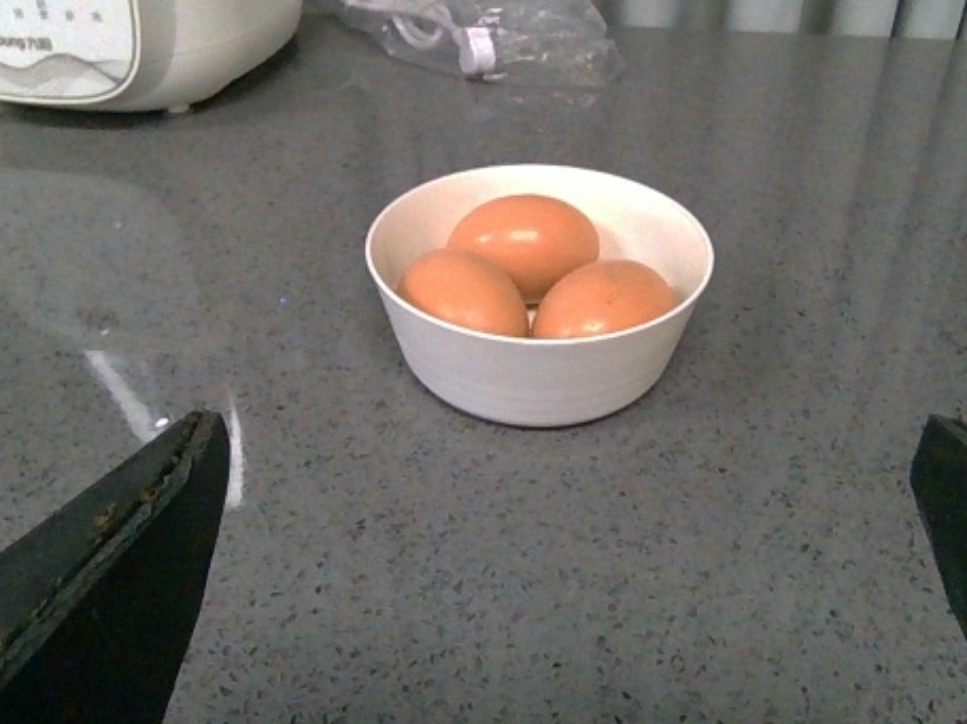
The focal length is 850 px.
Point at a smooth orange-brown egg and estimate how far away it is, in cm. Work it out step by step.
Position in the image: (611, 294)
Edge pixels: (538, 308), (668, 286)
Apparent size = sqrt((668 - 538)**2 + (308 - 286)**2) = 132 px
Actual size ~ 4.3 cm
Distance from the camera = focal length * actual size / apparent size = 850 * 4.3 / 132 = 27.7 cm
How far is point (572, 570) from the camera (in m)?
0.230
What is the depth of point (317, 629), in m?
0.214
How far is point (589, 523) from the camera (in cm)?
24.4
